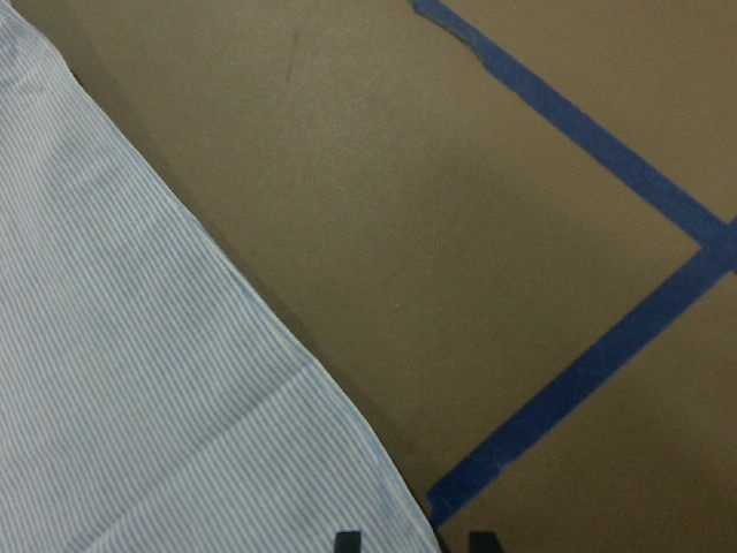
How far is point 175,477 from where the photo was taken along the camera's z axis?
185 millimetres

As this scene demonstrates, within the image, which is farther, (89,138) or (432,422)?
(89,138)

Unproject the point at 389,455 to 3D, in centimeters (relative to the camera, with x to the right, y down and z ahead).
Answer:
(0.6, 5.8, 17.0)

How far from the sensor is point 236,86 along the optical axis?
22.6cm

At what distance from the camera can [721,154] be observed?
0.167 meters

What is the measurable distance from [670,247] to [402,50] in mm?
122

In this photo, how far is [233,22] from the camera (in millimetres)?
236

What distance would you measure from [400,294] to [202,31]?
15.5 cm

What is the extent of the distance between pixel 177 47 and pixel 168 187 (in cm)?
7.0

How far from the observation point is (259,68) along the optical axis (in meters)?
0.225

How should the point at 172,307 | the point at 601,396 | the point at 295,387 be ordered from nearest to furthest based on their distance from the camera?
1. the point at 601,396
2. the point at 295,387
3. the point at 172,307

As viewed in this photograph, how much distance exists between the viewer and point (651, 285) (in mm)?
163

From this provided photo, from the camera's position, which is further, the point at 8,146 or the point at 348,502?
the point at 8,146

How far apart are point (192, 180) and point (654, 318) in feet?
0.580

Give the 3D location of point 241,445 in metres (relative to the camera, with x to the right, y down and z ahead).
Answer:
(-0.044, 0.058, 0.182)

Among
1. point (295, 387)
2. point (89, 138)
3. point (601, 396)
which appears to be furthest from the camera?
point (89, 138)

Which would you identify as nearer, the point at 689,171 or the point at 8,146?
the point at 689,171

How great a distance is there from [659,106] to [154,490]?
21.6cm

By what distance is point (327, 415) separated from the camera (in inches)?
6.98

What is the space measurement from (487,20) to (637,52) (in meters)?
0.055

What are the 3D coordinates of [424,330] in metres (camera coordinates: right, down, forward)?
(0.018, 0.018, 0.178)

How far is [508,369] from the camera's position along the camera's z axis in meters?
0.167

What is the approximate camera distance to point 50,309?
0.217 m
